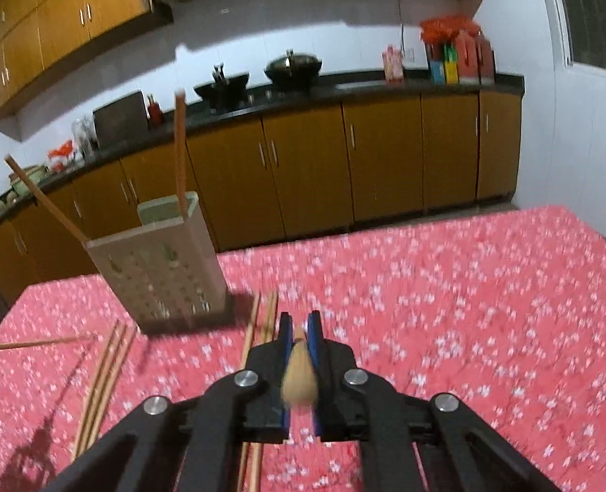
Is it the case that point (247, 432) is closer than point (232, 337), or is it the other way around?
point (247, 432)

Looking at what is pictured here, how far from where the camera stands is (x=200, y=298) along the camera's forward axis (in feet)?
0.990

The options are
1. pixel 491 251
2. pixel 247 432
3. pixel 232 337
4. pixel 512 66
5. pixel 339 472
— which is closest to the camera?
pixel 247 432

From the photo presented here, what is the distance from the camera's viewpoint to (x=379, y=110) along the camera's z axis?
4.177 ft

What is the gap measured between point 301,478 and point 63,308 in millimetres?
486

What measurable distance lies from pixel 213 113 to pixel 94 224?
936mm

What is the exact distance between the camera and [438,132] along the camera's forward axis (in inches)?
52.93

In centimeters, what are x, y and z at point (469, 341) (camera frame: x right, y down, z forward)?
(16.6, 9.5, 24.7)

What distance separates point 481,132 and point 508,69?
55.8 cm

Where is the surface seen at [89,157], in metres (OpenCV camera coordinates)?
(-1.343, -0.562, 1.429)

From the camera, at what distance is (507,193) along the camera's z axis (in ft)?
5.174

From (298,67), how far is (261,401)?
156.1 centimetres

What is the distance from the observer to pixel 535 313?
249mm

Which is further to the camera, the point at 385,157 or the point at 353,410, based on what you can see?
the point at 385,157

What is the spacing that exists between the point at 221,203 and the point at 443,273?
50.27 inches

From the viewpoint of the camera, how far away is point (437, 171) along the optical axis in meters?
1.463

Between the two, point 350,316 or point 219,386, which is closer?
point 219,386

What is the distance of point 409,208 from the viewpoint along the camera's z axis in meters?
1.574

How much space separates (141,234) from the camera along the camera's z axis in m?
0.244

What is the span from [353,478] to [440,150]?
1.578m

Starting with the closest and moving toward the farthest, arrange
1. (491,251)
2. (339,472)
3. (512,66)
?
(339,472) → (491,251) → (512,66)

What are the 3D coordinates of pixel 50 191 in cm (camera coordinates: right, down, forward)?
(-150.3, -33.4, 124.5)

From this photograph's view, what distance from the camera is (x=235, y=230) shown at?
153.2 centimetres
